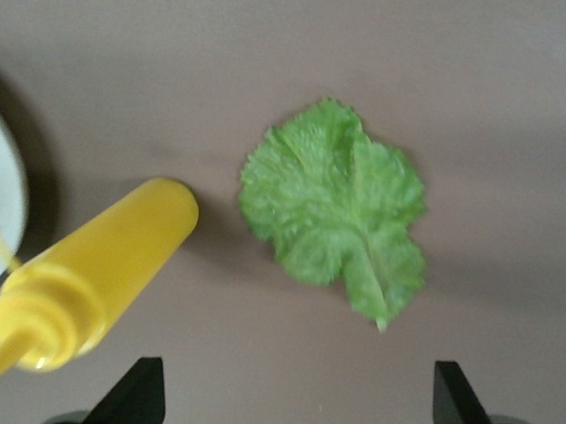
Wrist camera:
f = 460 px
Operator: In a straight line, how far is the leaf at (334,195) from the fingertips? A rough figure will do.
Robot: 158 millimetres
Operator: Figure out the distance from the fingertips to the yellow squeeze bottle at (56,307). A rough figure will do.
Robot: 106 millimetres
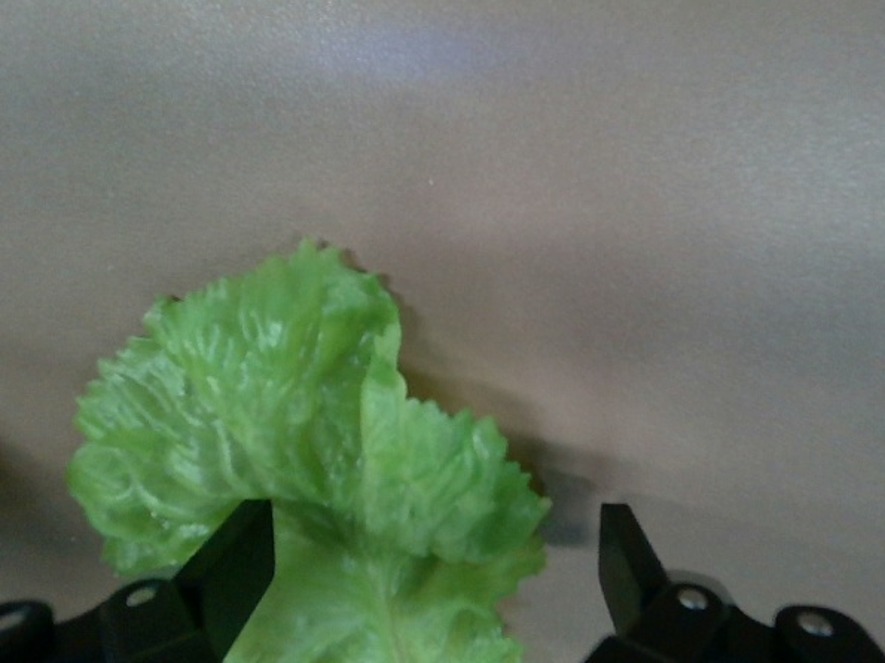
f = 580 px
Operator: In a straight line, how far is the lettuce leaf at (259,388) from the fingertips? A rough figure will do.
Robot: 64 millimetres
